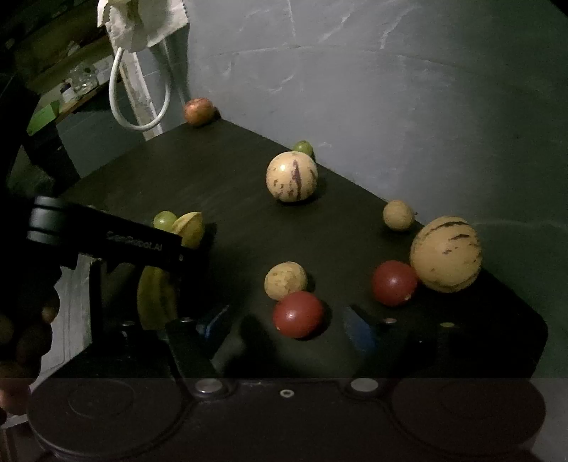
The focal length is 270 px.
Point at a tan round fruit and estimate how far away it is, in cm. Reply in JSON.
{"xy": [446, 249], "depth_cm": 14.3}
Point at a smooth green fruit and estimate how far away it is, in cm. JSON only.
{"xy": [164, 219], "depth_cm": 25.0}
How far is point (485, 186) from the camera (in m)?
0.15
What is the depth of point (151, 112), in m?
0.68
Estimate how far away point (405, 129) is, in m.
0.19
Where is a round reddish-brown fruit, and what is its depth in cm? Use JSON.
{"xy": [298, 313], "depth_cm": 15.5}
